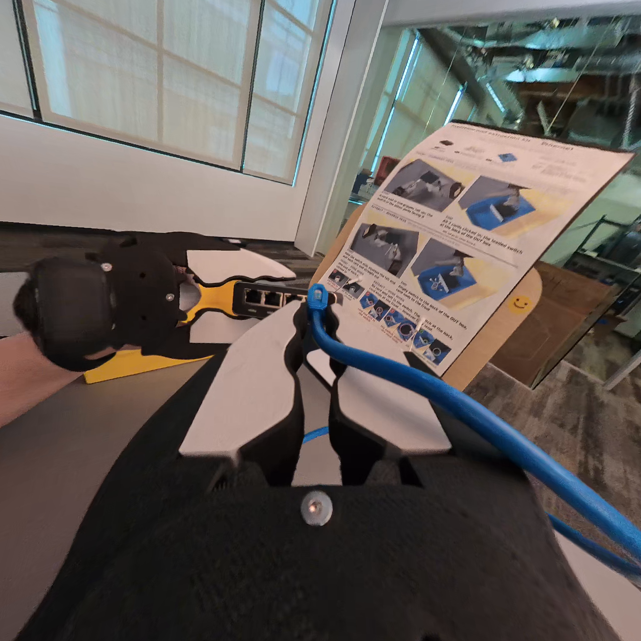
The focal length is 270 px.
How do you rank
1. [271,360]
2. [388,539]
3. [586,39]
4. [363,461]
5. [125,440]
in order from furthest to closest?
1. [586,39]
2. [125,440]
3. [271,360]
4. [363,461]
5. [388,539]

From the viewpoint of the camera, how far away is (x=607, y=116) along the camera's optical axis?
4.29 m

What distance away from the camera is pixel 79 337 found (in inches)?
4.60

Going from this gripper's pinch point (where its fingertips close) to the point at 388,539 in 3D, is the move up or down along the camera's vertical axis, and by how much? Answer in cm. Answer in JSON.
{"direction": "down", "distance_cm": 4.4}

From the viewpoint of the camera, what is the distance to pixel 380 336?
10.2cm

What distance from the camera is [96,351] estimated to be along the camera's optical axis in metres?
0.12

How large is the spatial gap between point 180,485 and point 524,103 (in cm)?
661.5

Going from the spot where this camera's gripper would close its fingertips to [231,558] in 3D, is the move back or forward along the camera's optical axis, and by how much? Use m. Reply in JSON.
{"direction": "back", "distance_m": 0.101}

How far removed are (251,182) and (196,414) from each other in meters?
3.41

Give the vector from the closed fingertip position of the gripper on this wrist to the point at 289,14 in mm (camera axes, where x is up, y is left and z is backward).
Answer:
(2804, 279, -2325)

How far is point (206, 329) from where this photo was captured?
0.22 meters

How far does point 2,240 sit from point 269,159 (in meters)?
2.40

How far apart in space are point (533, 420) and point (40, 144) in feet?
13.18

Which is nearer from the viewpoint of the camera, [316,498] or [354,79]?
[316,498]

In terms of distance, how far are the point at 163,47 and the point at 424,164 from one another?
280.6 cm

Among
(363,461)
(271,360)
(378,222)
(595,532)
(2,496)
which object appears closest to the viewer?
(363,461)

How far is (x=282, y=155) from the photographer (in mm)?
3140

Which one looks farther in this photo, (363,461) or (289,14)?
(289,14)

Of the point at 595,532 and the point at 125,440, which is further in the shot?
the point at 595,532

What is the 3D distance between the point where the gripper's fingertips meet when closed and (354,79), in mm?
3704

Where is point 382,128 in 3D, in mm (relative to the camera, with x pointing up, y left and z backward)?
(2778, -897, -3896)

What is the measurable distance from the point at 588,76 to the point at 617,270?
3241mm

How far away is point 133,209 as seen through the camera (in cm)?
243.8

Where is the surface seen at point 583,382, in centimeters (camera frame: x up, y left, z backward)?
(-64.7, -272.7, -279.3)

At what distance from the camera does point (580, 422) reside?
6.954ft

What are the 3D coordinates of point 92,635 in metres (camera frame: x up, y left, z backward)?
(-0.043, 0.031, -0.037)

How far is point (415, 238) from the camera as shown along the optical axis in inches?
17.41
